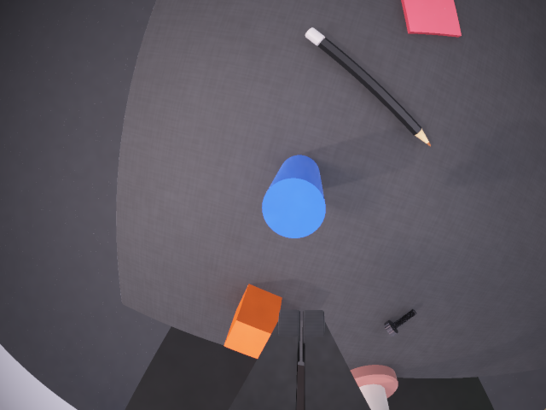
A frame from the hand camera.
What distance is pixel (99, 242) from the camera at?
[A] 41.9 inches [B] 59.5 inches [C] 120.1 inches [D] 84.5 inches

[A] 41.9 inches

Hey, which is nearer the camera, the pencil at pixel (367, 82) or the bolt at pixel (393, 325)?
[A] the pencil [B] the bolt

[A] the pencil

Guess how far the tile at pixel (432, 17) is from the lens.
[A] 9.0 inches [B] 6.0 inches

[B] 6.0 inches

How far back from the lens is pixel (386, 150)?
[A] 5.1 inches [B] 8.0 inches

[B] 8.0 inches

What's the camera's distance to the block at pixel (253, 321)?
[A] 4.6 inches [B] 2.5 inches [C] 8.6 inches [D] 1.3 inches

[C] 8.6 inches

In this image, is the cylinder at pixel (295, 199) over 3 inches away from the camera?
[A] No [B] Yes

[B] Yes

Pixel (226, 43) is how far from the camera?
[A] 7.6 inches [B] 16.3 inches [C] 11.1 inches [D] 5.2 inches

[A] 7.6 inches

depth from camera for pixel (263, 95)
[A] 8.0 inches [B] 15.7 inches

[A] 8.0 inches

